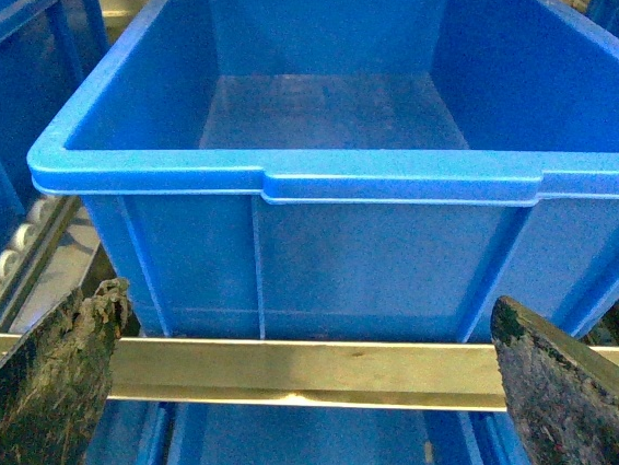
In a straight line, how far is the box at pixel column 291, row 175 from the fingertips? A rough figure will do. 4 in
